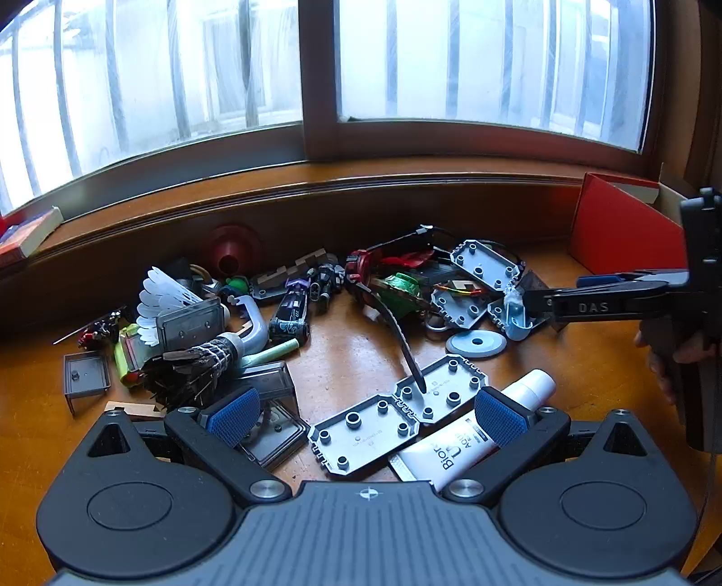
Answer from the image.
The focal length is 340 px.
From the viewpoint of this photo, the point at (576, 167) is 0.461 meters away.
In this image, the depth of the point at (573, 454) is roughly 0.079 meters.
Comparing the point at (465, 350) with the point at (575, 98), the object at greater depth is the point at (575, 98).
The straight-line distance between the point at (576, 167) and the point at (84, 304) is 0.763 meters.
The Euclidean distance from the point at (414, 385) to the point at (573, 454) measures 0.169 meters.
In camera coordinates, the point at (414, 385) has a depth of 0.245 meters.
The distance between the lens and the point at (84, 304) is 0.315 meters.
